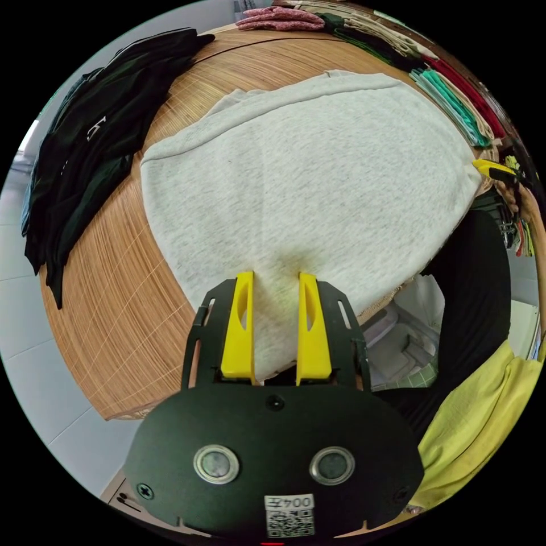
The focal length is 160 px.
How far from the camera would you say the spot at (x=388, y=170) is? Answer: 7.5 inches
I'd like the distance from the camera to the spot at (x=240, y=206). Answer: 8.3 inches
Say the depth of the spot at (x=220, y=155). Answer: 8.1 inches
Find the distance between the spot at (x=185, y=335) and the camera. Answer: 10.4 inches
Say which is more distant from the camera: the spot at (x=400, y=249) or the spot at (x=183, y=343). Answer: the spot at (x=183, y=343)
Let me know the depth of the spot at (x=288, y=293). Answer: 8.5 inches
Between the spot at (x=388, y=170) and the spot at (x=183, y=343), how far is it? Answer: 18.9 inches
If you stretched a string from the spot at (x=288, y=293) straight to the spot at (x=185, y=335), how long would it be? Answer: 8.3 inches
